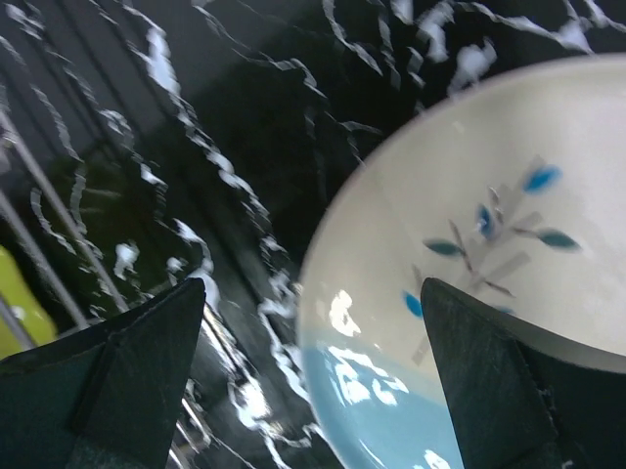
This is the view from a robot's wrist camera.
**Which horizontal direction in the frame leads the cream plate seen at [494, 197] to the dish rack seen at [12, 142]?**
left

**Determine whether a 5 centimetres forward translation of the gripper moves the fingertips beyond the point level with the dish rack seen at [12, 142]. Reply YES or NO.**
NO

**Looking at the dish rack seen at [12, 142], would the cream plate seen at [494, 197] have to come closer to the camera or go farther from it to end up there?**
farther

